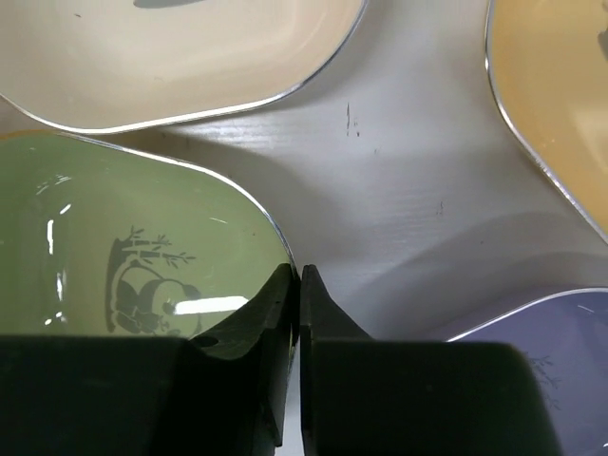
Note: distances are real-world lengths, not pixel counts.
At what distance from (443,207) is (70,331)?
18.1 centimetres

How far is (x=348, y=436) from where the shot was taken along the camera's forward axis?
0.093 ft

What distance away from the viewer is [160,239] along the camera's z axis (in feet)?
0.534

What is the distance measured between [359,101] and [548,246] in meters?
0.104

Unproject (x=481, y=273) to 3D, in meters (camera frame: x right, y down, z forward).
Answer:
(0.076, 0.022, 0.167)

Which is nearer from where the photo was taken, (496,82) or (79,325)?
(496,82)

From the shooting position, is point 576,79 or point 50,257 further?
point 50,257

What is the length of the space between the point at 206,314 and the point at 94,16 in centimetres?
13.2

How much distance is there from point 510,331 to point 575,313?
0.028 m

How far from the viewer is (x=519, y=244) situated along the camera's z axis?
0.535 feet

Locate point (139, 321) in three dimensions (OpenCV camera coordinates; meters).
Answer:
(-0.081, 0.045, 0.173)

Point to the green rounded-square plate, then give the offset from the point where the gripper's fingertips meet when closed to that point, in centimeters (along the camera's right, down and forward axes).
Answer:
(114, 238), offset (-8.2, -1.3, 1.5)

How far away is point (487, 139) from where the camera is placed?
15.2 centimetres

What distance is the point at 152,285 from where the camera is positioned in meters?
0.168

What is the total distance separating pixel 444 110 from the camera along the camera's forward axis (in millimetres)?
150

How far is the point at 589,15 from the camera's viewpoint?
138 millimetres

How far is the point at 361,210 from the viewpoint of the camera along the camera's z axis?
6.41 inches
